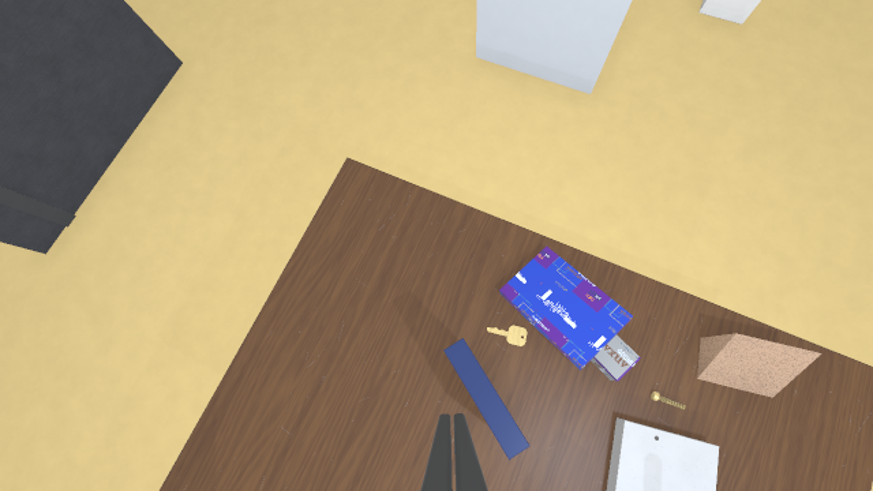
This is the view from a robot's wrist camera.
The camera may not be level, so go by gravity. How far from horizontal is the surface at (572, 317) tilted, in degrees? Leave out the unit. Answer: 14
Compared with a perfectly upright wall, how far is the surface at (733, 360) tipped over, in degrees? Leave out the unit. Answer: 35
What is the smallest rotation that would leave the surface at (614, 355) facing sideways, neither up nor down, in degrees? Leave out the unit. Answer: 90
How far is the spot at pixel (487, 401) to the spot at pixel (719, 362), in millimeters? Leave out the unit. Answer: 328
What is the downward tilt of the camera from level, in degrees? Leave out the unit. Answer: 73
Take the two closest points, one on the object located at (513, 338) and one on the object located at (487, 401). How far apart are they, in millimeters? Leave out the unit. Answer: 39
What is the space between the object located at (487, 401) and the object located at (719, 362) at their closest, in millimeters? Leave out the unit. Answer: 251
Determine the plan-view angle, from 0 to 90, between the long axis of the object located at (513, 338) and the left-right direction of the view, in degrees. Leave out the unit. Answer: 14
